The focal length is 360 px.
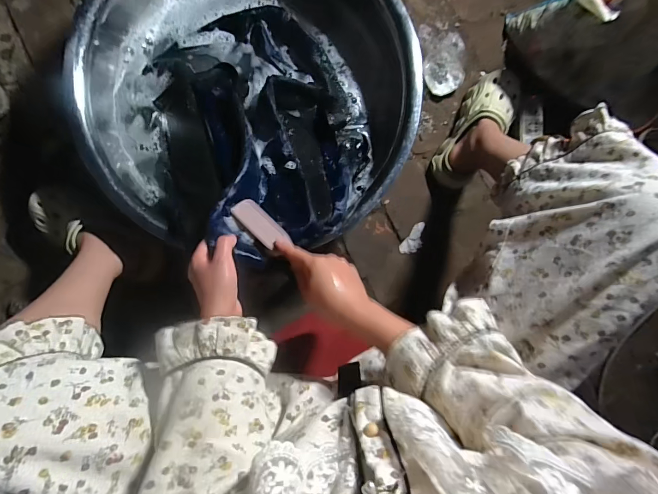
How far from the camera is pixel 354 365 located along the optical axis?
0.498m

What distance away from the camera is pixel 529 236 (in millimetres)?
417

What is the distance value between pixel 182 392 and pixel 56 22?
2.698 ft

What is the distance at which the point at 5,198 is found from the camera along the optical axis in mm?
715

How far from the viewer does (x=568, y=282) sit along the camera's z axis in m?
0.369

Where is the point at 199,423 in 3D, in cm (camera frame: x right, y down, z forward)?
(-13.1, 17.7, 36.4)

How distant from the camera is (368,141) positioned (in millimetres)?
696

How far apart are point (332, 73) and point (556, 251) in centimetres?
49.8

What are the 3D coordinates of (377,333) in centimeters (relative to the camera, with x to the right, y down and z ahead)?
(5.8, 10.3, 43.2)

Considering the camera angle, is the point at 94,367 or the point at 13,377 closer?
the point at 13,377

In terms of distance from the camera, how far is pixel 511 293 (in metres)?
0.413

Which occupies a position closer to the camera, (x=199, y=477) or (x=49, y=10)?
(x=199, y=477)

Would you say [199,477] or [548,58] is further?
[548,58]

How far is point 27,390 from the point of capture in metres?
0.354

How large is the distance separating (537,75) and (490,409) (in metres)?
0.703

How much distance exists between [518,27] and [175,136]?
0.710 meters

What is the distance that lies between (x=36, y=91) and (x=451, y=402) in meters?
0.924

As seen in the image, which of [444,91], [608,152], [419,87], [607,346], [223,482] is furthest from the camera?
[444,91]

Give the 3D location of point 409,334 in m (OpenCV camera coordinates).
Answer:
(0.091, 0.098, 0.409)

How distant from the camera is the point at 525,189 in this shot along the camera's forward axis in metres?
0.471

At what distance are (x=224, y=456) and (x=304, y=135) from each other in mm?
531

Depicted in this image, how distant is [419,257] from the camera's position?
787mm

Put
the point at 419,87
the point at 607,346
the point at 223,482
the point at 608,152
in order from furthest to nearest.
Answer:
1. the point at 419,87
2. the point at 608,152
3. the point at 607,346
4. the point at 223,482
